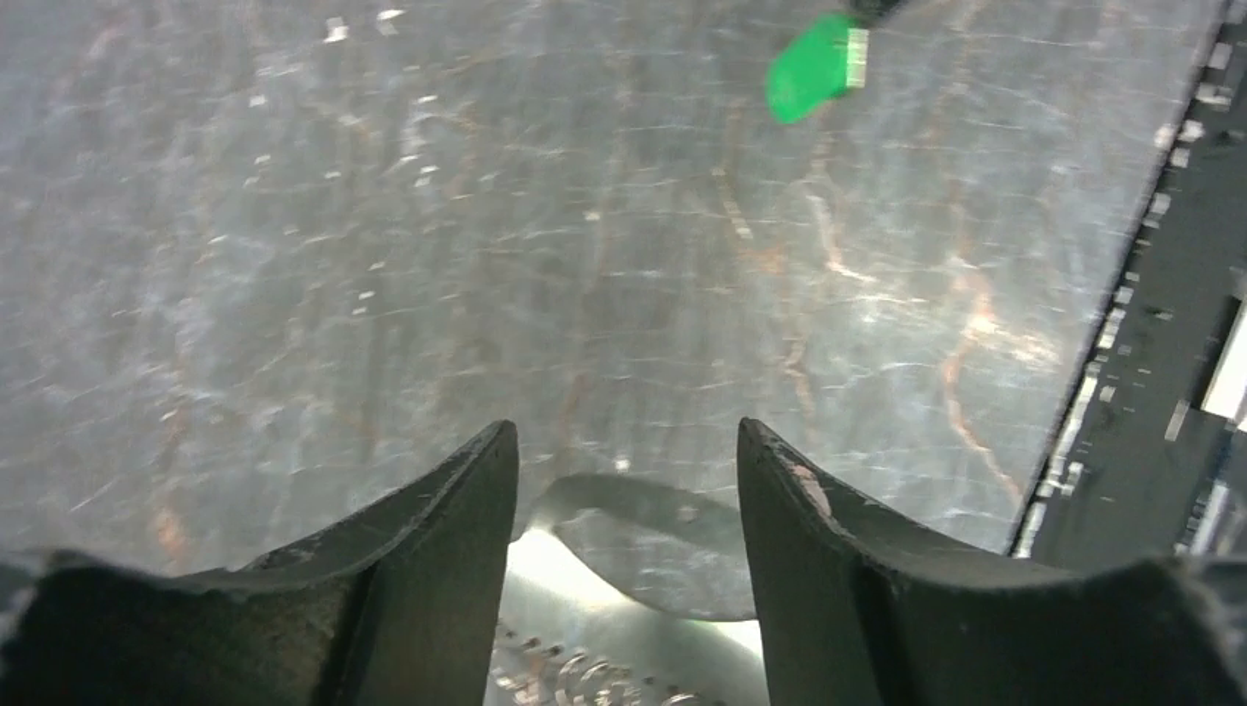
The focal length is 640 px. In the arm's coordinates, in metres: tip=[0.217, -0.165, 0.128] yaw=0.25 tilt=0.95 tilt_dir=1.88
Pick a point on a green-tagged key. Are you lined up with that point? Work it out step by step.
Green-tagged key: pixel (819, 65)
Where the gripper would land if lowered straight down: (652, 417)
Offset right in the image ≈ 0.055 m
Offset up in the image ≈ 0.108 m
Image right, in the arm's axes = (cos(yaw), sin(yaw)) = (cos(0.25), sin(0.25)) = (0.969, 0.247)
Image up, in the arm's axes = (-sin(yaw), cos(yaw)) = (-0.247, 0.969)
Move = offset right · image right + offset up · image up = 0.055 · (0.969, 0.247) + 0.108 · (-0.247, 0.969) = (0.027, 0.118) m
New position = tip + move = (0.217, -0.165) + (0.027, 0.118) = (0.244, -0.047) m
Length of the move = √(0.027² + 0.118²) = 0.121 m
Lined up (within 0.02 m)? 0.121 ≥ 0.02, so no
